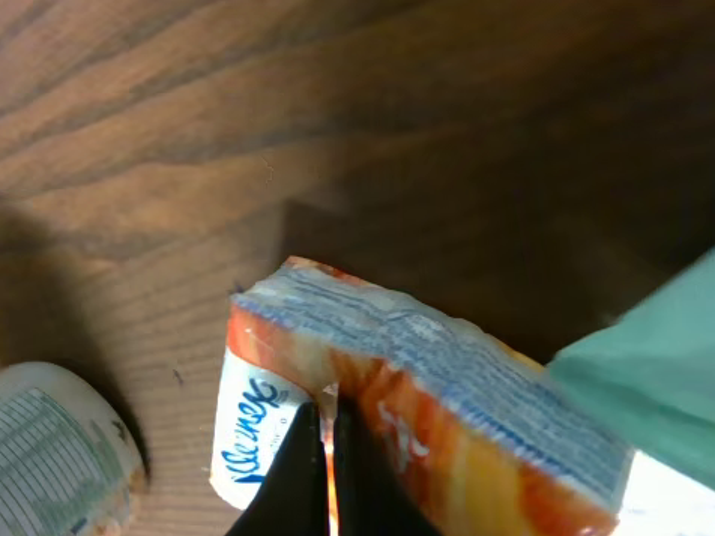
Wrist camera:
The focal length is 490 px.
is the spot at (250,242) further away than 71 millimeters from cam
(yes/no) Yes.
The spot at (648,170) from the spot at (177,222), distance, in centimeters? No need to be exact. 10
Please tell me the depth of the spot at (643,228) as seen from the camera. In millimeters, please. 83
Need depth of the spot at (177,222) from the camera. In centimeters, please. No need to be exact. 12
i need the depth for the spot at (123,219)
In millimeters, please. 122
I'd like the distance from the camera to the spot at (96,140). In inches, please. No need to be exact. 5
